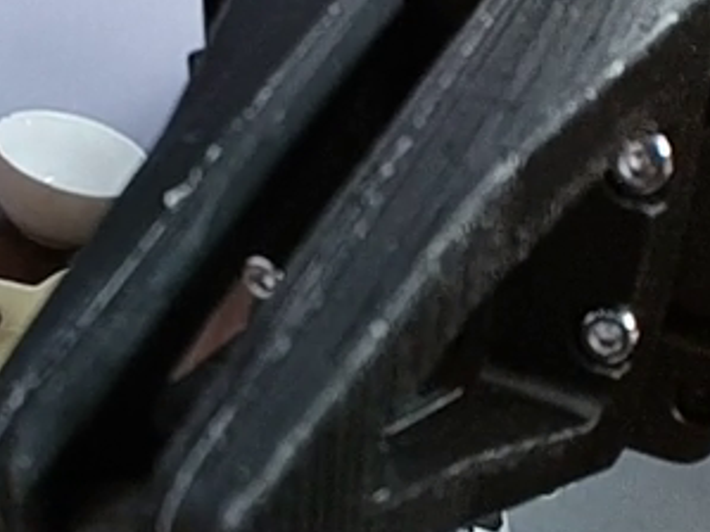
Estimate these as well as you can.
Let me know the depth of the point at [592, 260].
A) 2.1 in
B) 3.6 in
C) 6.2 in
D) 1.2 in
B
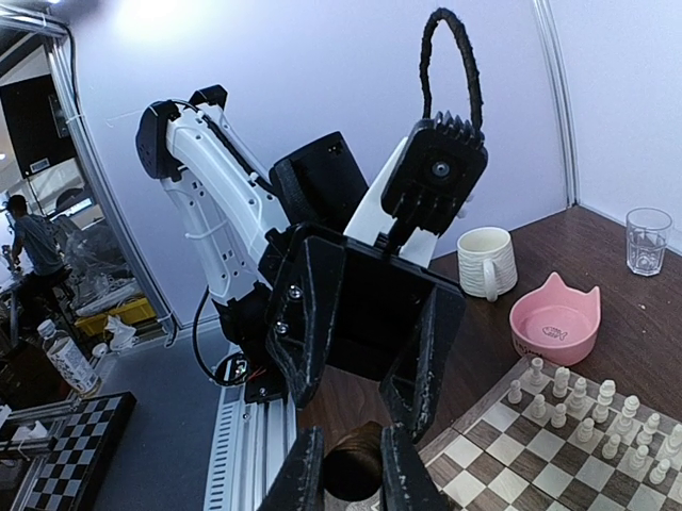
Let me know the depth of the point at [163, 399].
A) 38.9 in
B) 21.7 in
B
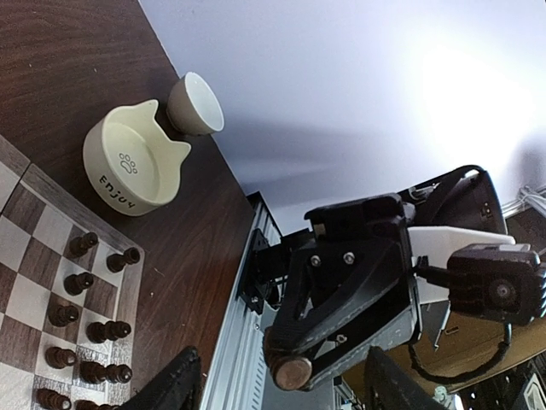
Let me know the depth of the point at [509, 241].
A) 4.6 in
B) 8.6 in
A
